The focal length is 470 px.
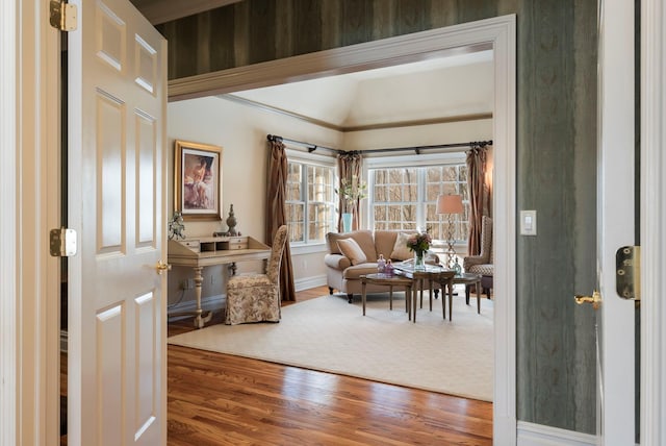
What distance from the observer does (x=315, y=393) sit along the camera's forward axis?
125 inches

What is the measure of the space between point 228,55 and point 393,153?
5.34m

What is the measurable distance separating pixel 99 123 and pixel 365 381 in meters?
2.57

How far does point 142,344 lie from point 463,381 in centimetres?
235

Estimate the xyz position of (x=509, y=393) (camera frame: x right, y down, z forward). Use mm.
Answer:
(887, 855, 2355)

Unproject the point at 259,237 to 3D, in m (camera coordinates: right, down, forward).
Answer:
(-1.07, 0.21, 6.86)

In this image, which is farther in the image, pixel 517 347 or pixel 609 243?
pixel 517 347

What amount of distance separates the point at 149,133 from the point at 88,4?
0.63m

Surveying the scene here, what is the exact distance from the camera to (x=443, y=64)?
7.24 metres

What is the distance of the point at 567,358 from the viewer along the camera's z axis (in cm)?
226

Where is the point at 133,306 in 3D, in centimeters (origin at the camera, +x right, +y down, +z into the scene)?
(-80, 34, 188)

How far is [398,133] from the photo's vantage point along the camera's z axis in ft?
27.2

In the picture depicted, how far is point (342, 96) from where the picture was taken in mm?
8094

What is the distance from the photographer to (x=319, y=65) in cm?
288

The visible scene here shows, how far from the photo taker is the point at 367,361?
3877 mm

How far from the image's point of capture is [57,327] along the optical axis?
137 cm

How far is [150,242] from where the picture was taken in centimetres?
205

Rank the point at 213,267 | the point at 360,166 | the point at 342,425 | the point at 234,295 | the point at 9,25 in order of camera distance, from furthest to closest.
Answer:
the point at 360,166
the point at 213,267
the point at 234,295
the point at 342,425
the point at 9,25

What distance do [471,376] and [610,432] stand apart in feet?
9.04

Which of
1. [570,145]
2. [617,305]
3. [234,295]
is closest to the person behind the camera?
[617,305]

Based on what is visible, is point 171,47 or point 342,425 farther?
point 171,47

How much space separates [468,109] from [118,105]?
6735 millimetres

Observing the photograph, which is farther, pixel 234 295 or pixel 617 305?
pixel 234 295
